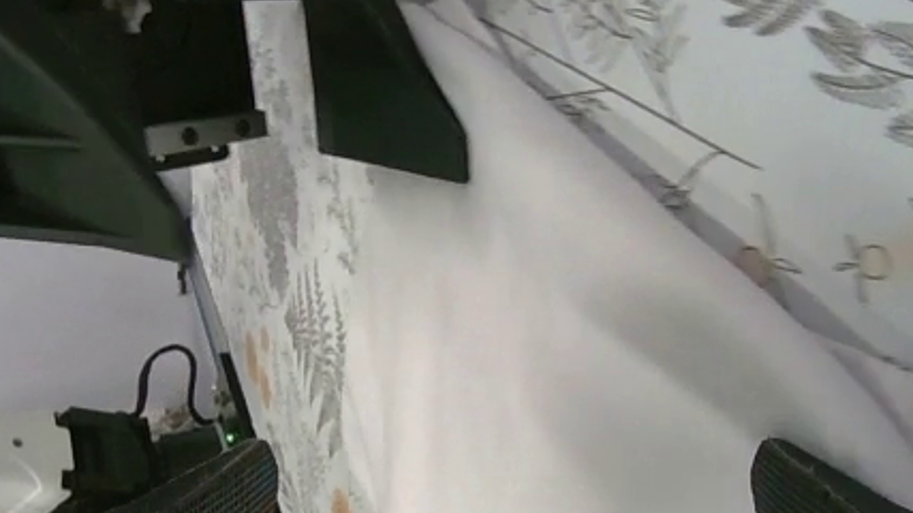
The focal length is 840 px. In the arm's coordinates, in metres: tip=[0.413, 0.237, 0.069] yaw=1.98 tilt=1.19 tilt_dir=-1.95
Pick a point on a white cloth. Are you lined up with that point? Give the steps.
White cloth: pixel (569, 381)
Spot straight below the gripper: (685, 430)
Offset right in the image ≈ -0.038 m
Offset up in the image ≈ 0.005 m
Image right, in the arm's axes = (cos(yaw), sin(yaw)) = (cos(1.98), sin(1.98)) = (-0.398, 0.917)
Image up, in the arm's axes = (-sin(yaw), cos(yaw)) = (-0.917, -0.398)
Move = offset right × image right + offset up × image up = -0.038 × (-0.398, 0.917) + 0.005 × (-0.917, -0.398) = (0.011, -0.037) m
New position = tip + move = (0.413, 0.237) + (0.011, -0.037) = (0.424, 0.200) m
Distance to move = √(0.011² + (-0.037)²) = 0.039 m
Lined up (within 0.02 m)? 0.039 ≥ 0.02, so no
